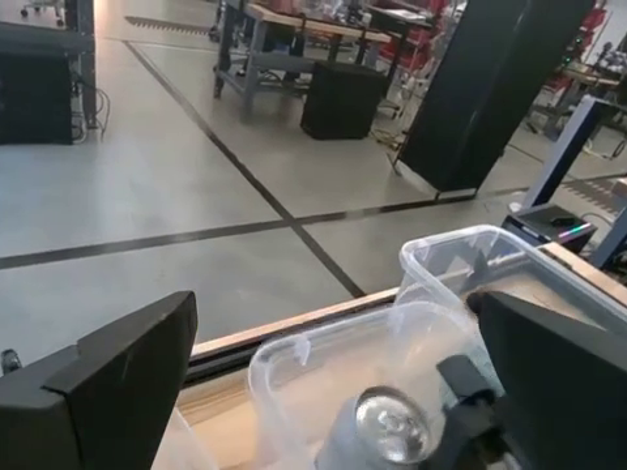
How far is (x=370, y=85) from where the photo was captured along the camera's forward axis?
3558 millimetres

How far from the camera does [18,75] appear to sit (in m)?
2.070

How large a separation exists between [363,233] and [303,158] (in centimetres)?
94.9

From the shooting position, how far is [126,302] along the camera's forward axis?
5.090 feet

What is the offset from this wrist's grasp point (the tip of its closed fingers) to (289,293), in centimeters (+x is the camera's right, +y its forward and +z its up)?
(-11.5, 174.0, -23.4)

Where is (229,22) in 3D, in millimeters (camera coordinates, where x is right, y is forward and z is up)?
(-711, 3546, 1787)

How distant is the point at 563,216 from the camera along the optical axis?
6.539 feet

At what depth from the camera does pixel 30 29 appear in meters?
2.143

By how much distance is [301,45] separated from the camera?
3390 millimetres

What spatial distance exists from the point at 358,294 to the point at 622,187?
1.098 meters

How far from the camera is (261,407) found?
26.1 centimetres

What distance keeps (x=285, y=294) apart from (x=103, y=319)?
71.8cm

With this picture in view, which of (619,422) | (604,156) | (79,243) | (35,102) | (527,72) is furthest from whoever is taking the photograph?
(604,156)

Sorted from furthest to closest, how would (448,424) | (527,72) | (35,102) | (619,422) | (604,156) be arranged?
(604,156) > (527,72) > (35,102) > (448,424) > (619,422)

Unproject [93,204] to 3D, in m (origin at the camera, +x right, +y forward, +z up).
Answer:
(-1.049, 1.988, 0.146)

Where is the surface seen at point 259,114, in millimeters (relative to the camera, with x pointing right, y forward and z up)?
(-477, 3707, 1058)

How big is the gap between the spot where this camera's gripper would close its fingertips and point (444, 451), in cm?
18.8

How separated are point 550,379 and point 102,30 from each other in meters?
5.076

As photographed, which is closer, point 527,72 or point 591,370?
point 591,370

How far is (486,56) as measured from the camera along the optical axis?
9.013 ft

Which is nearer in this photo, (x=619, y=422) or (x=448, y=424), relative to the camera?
(x=619, y=422)

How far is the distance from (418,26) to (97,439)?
4817 millimetres

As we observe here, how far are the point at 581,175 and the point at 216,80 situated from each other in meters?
3.452

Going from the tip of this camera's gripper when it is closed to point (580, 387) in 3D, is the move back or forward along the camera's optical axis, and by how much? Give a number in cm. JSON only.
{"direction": "back", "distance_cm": 3.5}

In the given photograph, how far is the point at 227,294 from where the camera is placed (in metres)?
1.733

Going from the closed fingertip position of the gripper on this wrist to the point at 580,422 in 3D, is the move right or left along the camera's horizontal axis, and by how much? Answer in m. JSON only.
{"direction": "right", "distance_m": 0.039}

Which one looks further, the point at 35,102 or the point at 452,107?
the point at 452,107
